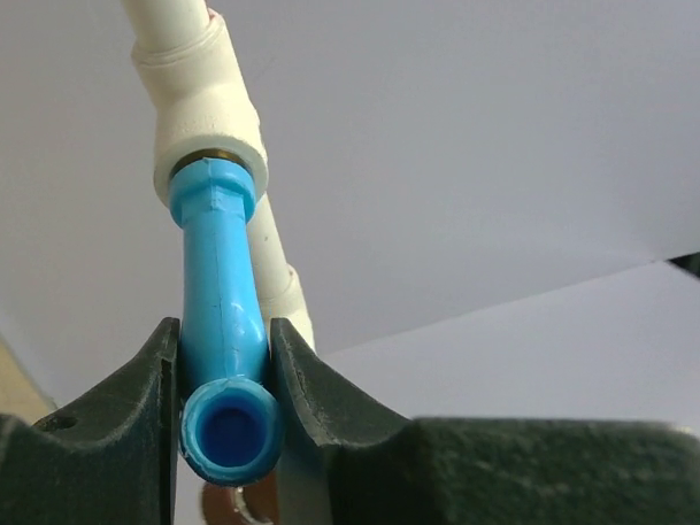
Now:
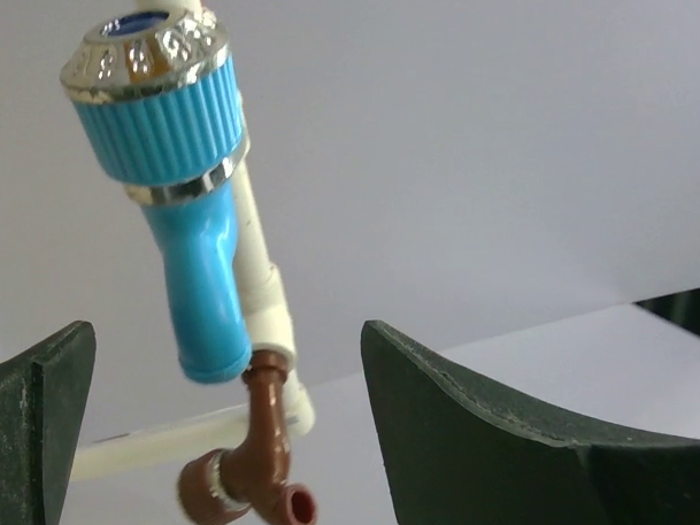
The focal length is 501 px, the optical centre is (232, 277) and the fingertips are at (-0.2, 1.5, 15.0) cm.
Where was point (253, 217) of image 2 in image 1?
[272, 233]
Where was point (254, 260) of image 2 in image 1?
[273, 270]
